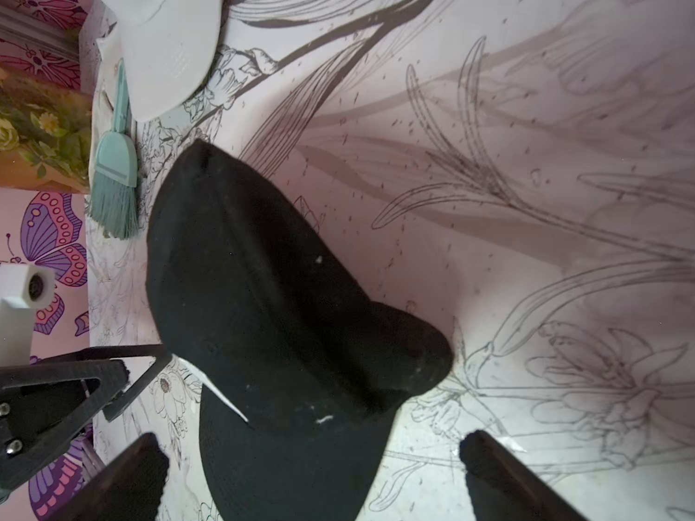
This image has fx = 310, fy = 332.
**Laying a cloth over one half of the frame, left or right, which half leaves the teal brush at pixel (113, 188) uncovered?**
right

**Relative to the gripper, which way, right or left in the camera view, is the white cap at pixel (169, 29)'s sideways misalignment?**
left

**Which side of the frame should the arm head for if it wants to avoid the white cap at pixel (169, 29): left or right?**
right

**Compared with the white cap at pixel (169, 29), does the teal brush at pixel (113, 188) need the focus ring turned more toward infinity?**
yes

